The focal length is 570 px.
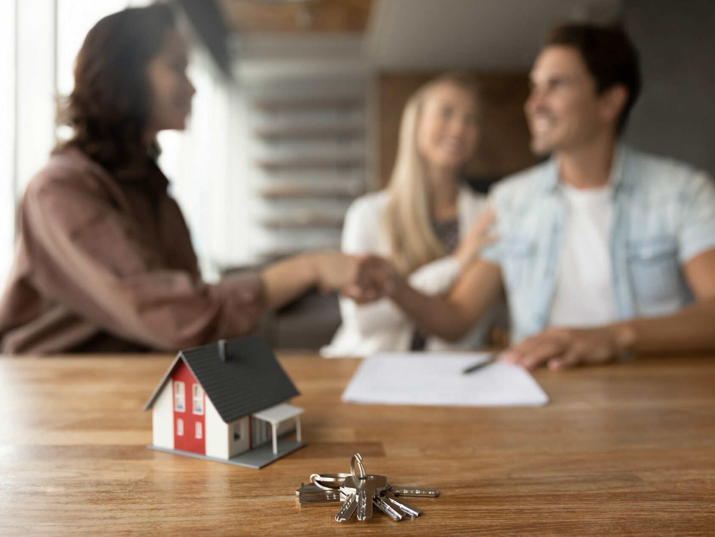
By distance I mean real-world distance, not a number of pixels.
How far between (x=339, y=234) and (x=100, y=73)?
4905mm

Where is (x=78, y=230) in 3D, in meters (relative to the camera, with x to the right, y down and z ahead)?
(-0.51, -0.07, 1.03)

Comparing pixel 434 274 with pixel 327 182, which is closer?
pixel 434 274

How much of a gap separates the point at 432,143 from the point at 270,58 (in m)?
3.69

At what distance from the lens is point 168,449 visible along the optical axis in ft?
1.72

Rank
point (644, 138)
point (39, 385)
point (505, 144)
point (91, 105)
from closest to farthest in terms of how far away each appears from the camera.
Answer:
point (39, 385) < point (91, 105) < point (644, 138) < point (505, 144)

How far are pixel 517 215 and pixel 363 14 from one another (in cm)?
369

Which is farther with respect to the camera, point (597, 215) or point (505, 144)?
point (505, 144)

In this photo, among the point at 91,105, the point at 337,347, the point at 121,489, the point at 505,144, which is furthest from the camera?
the point at 505,144

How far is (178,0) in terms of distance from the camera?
11.4 ft

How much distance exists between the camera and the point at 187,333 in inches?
41.6

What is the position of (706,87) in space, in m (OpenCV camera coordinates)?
(1.65, -0.85, 2.70)

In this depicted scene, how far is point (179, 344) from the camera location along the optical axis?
1.07 m

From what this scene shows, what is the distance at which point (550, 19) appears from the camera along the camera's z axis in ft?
13.3

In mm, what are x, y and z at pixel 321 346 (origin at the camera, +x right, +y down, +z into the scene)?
(-202, 433, 3164)

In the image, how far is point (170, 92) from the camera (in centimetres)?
122

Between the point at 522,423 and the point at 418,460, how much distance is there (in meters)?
0.17

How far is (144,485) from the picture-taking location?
17.5 inches

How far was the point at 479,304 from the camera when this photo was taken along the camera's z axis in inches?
64.1

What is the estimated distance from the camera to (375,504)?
0.40 meters

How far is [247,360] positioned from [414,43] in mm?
4491

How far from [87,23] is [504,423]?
112 cm

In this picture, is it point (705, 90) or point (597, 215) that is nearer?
point (597, 215)
